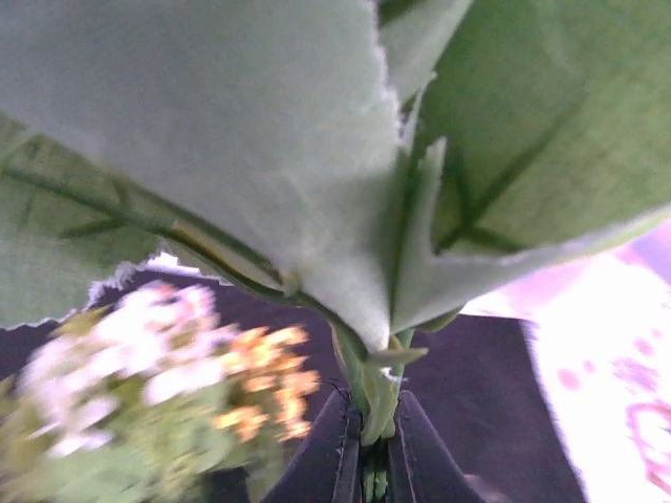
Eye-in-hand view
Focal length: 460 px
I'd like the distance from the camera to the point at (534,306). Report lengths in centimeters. 55.9
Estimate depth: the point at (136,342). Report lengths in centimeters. 28.3
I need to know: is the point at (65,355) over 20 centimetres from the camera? Yes
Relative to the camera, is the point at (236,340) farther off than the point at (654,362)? No
